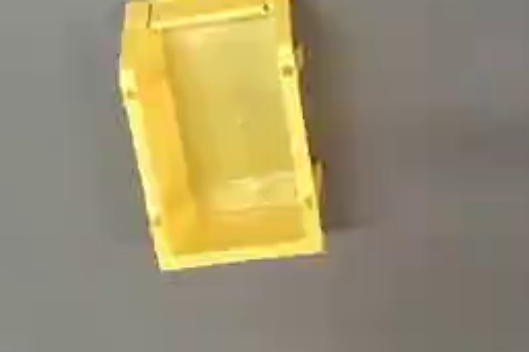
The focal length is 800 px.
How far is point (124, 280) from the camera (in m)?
0.631
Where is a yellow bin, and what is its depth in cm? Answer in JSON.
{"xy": [208, 60], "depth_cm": 57.4}
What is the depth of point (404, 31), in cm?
57.0
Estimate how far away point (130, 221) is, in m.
0.618
